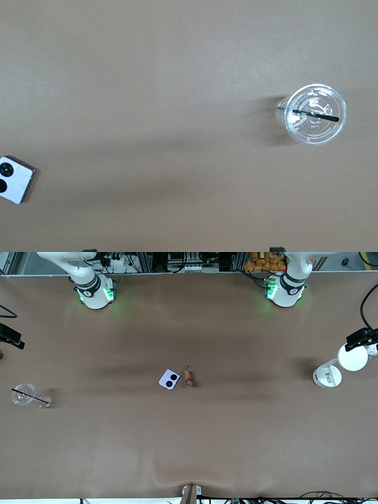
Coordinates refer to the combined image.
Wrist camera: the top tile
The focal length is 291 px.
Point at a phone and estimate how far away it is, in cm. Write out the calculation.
Position in the image: (11, 180)
Edge pixels: (3, 197), (20, 160)
Apparent size = √((20 - 3)² + (197 - 160)²) = 41 px
Physical size ≈ 8.9 cm
Distance from the camera = focal length · physical size / apparent size = 291 · 8.9 / 41 = 63.2 cm
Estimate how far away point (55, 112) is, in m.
0.60
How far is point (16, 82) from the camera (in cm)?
59.7
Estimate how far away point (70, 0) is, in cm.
57.0
